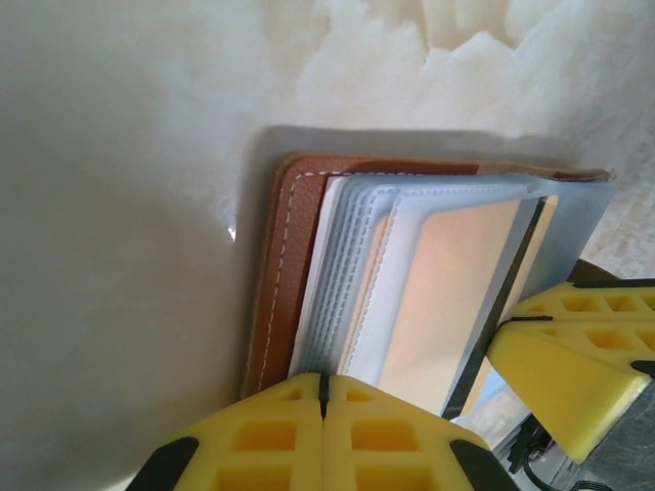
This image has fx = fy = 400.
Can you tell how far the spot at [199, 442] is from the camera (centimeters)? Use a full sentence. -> The photo places the spot at [199, 442] at a depth of 6.3cm.
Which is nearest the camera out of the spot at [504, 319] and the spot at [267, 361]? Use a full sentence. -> Between the spot at [504, 319] and the spot at [267, 361], the one that comes first in depth is the spot at [267, 361].
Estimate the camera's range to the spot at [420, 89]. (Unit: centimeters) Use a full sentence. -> Looking through the camera, the spot at [420, 89] is about 8.5cm away.
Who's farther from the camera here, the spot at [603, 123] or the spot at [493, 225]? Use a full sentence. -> As for the spot at [603, 123] and the spot at [493, 225], the farther away is the spot at [603, 123].
